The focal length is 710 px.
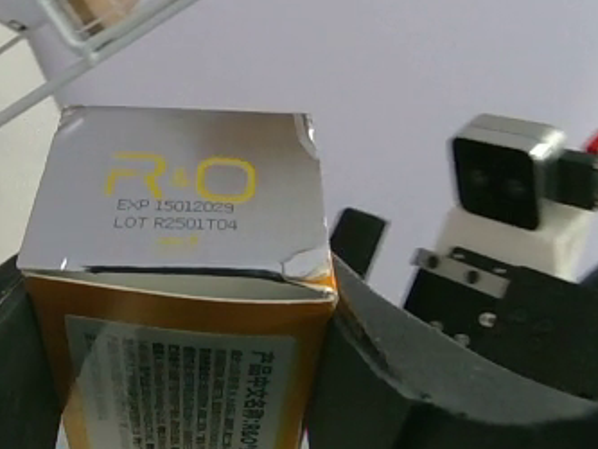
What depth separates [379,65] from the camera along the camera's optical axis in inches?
33.88

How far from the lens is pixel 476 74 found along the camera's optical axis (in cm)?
84.5

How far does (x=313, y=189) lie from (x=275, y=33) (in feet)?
2.619

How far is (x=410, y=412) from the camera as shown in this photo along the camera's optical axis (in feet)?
0.220

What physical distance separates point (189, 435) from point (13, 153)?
0.615m

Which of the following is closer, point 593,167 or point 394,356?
point 394,356

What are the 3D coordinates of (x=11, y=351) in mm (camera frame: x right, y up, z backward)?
(-38, -17, -90)

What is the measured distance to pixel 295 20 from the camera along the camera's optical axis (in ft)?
2.883

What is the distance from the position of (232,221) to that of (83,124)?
3.6 centimetres

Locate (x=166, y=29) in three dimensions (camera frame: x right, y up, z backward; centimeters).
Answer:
(-17.5, 25.7, -90.5)

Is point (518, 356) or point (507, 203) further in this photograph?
point (507, 203)

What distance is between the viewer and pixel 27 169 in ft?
2.263

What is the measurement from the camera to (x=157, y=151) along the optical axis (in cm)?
12.2

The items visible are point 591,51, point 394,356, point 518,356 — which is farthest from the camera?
point 591,51

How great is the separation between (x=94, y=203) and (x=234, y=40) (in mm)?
813

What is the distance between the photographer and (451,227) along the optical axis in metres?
0.332

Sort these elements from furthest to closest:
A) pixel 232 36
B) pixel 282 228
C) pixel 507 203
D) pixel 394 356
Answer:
pixel 232 36, pixel 507 203, pixel 282 228, pixel 394 356

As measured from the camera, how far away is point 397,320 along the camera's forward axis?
0.331ft

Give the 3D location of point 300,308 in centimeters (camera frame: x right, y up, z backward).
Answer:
(0.0, -1.2, -10.7)

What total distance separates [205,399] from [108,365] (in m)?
0.018

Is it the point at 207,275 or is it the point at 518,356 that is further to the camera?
the point at 518,356

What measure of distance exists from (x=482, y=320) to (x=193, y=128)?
20.7 cm

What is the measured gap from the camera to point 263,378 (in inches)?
4.71
